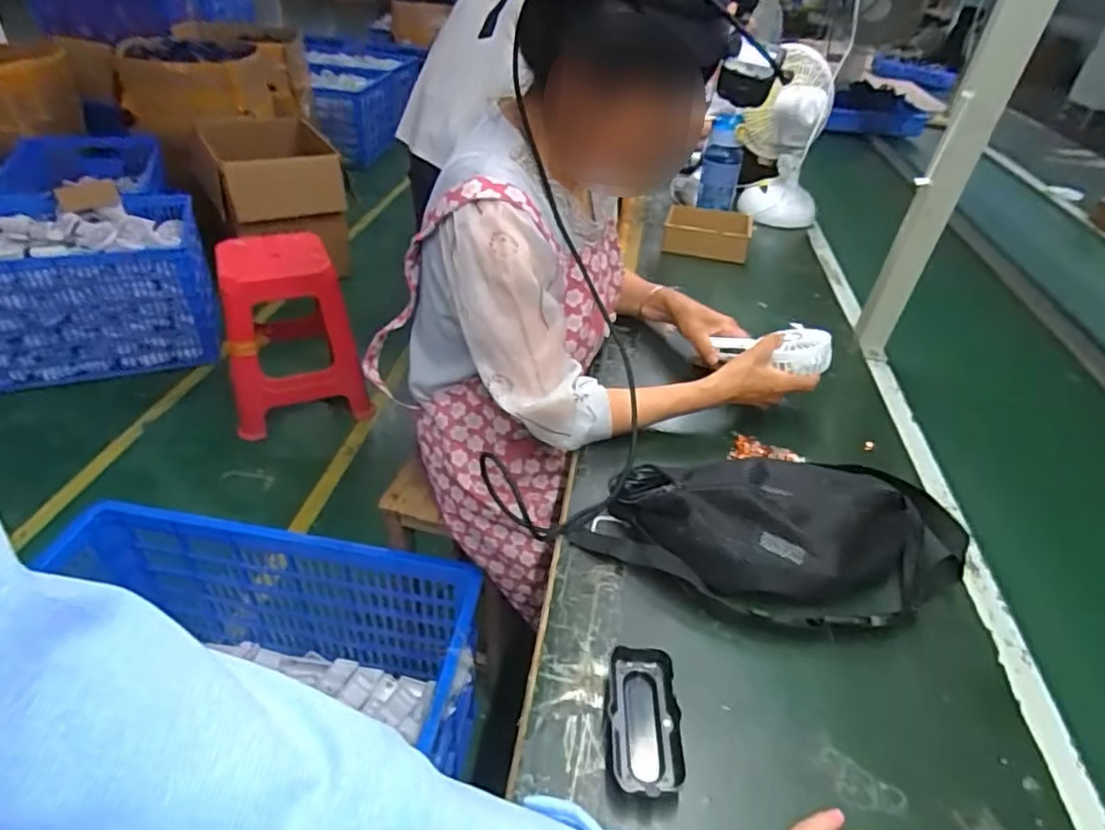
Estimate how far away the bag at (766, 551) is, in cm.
60.3
